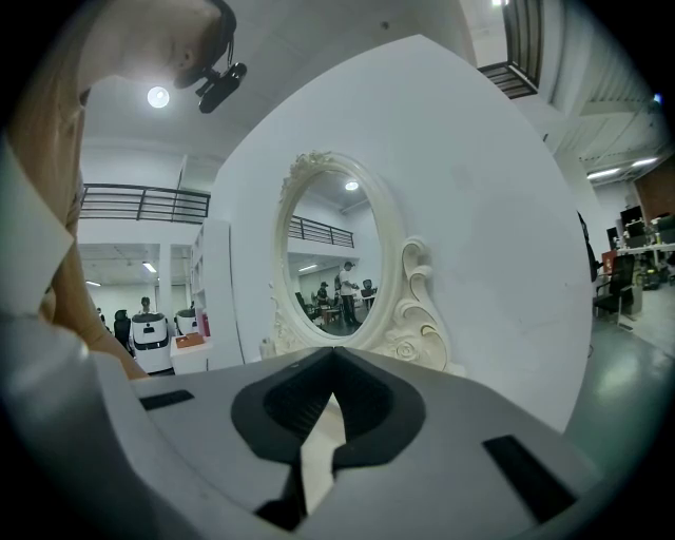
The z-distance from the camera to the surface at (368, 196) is thirty-seven centimetres.
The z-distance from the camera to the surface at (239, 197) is one hundred twenty-three centimetres.
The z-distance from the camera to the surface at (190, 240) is two hundred sixty-six centimetres.
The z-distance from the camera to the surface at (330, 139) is fifty-one centimetres.
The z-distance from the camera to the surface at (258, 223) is ninety centimetres.
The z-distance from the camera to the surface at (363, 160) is forty-three centimetres.
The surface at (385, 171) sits thirty-eight centimetres from the camera.
